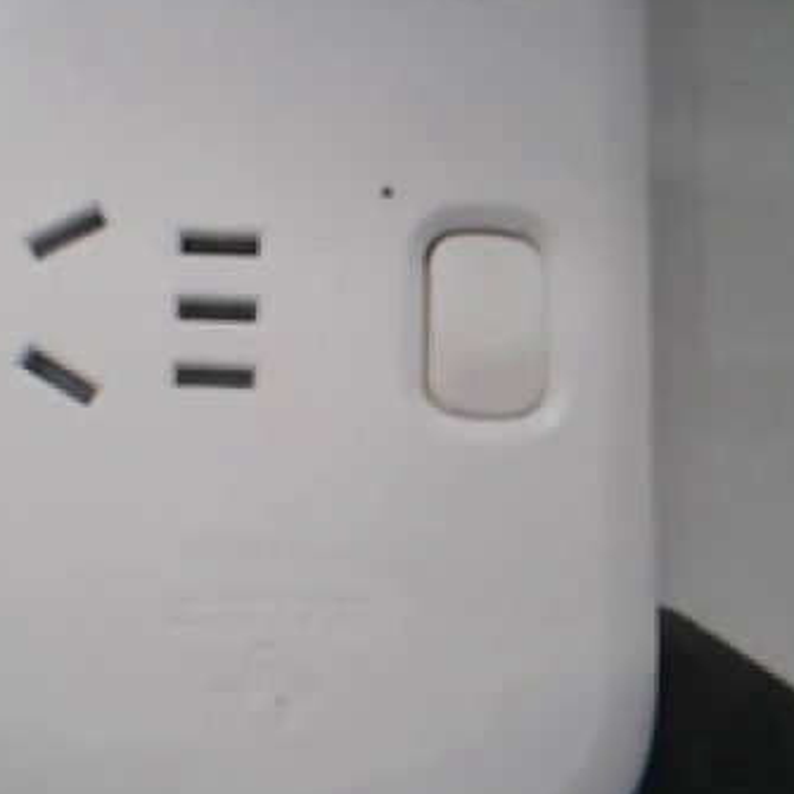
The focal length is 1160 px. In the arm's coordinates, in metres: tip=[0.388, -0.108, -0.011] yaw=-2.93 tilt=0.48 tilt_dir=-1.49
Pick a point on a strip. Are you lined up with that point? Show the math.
Strip: pixel (269, 508)
Going straight down, the gripper lands at: (267, 741)
Error right in the picture ~ -0.001 m
Error up in the picture ~ 0.023 m
Picture right, in the arm's axes = (cos(yaw), sin(yaw)) = (cos(-2.93), sin(-2.93)) = (-0.978, -0.210)
Picture up, in the arm's axes = (-sin(yaw), cos(yaw)) = (0.210, -0.978)
Move = error right * picture right + error up * picture up = -0.001 * (-0.978, -0.210) + 0.023 * (0.210, -0.978) = (0.006, -0.022) m
Target = tip + move = (0.388, -0.108) + (0.006, -0.022) = (0.394, -0.130) m
Length of the move = sqrt(0.006**2 + (-0.022)**2) = 0.023 m
Lined up (within 0.02 m)? 0.023 >= 0.02, so no
